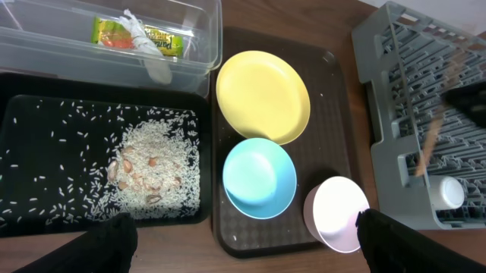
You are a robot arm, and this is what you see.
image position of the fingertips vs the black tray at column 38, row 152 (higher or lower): lower
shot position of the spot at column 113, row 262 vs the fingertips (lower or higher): lower
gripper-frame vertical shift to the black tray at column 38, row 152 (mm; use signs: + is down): +82
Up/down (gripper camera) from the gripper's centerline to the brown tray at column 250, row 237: down
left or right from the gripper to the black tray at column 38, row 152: left
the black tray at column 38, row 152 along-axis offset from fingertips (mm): 196
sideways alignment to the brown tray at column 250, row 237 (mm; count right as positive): +9
